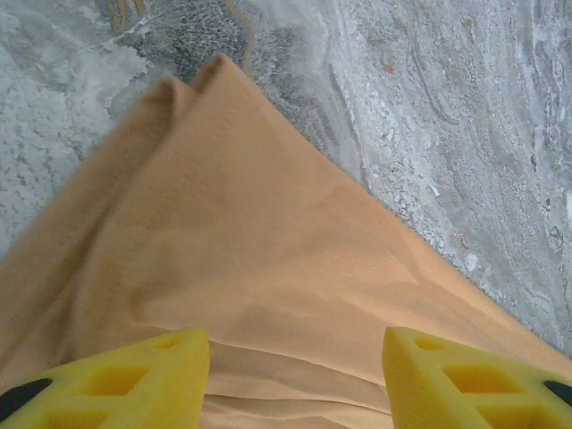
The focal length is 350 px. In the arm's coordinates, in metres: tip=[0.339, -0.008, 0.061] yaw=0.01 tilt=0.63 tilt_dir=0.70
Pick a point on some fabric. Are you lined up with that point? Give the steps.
Fabric: at (206, 218)
Where the gripper would land if it went straight down: (242, 306)
Offset right in the picture: about -0.012 m
Offset up in the picture: about 0.032 m
Picture right, in the arm's axes = (cos(yaw), sin(yaw)) = (cos(0.01), sin(0.01)) = (1.000, 0.010)
Picture up, in the arm's axes = (-sin(yaw), cos(yaw)) = (-0.010, 1.000)
Move = offset right * picture right + offset up * picture up = -0.012 * (1.000, 0.010) + 0.032 * (-0.010, 1.000) = (-0.012, 0.032) m
Target = tip + move = (0.339, -0.008) + (-0.012, 0.032) = (0.327, 0.024) m
Length of the move = sqrt((-0.012)^2 + 0.032^2) = 0.034 m
Lined up (within 0.02 m)? 0.034 >= 0.02, so no
